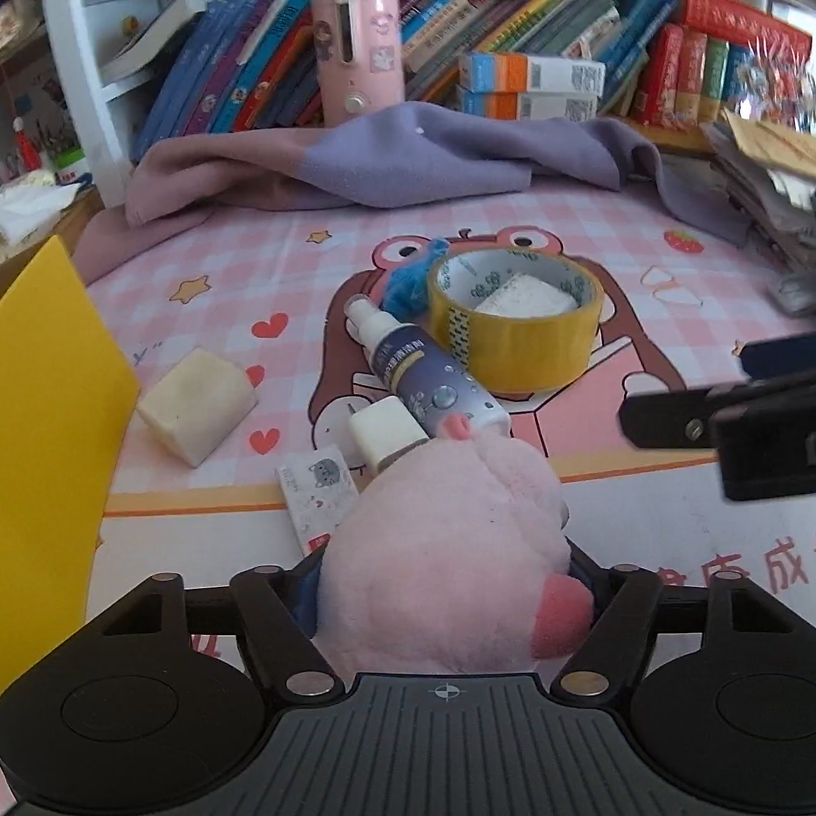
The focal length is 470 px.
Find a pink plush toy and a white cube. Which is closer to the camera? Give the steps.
Pink plush toy: pixel (449, 553), depth ≈ 10.3 cm
White cube: pixel (386, 434), depth ≈ 19.9 cm
Compare the depths: 10.3 < 19.9
Closer: pink plush toy
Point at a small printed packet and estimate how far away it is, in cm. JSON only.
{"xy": [317, 490], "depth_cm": 19.4}
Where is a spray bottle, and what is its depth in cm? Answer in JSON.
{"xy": [424, 377], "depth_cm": 21.0}
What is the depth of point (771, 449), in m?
0.082
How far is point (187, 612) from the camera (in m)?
0.080
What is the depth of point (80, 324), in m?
0.187
